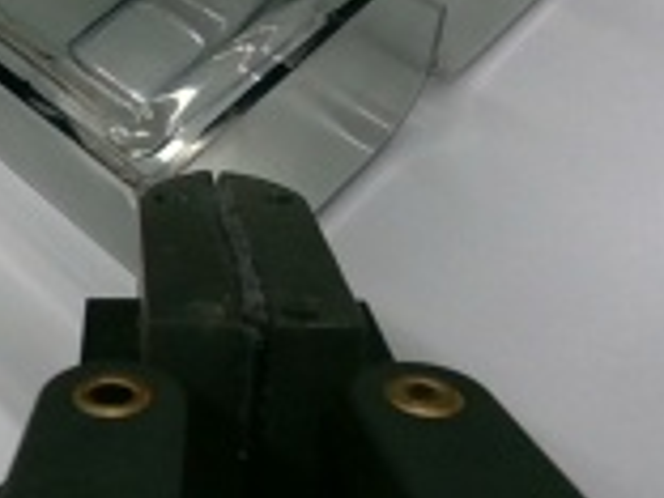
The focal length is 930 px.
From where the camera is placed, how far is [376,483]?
0.07 m

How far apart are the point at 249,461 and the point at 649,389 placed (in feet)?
0.28

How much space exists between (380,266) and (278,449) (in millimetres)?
80

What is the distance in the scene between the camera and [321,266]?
0.270ft

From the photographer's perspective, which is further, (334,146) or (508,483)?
(334,146)

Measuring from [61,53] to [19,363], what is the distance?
55 mm

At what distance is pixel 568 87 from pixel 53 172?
0.306 feet

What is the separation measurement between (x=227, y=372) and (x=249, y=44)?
54 millimetres

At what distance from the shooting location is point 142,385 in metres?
0.07

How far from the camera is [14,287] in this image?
0.15 metres

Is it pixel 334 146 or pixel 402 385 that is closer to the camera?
pixel 402 385

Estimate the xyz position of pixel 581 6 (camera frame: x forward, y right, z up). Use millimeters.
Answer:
(184, 45, 46)

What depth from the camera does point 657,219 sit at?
0.16 m

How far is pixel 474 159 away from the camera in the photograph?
0.17 metres

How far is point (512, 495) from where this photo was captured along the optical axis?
63mm

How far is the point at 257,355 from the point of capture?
0.242 ft

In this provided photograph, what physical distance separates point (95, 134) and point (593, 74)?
0.330 ft

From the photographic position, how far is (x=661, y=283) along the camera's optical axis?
0.508 feet

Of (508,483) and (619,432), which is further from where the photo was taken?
(619,432)

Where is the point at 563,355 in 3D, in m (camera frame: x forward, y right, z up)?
(0.148, 0.033, -0.015)

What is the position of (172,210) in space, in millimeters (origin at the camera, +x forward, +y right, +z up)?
(89, -16, 4)
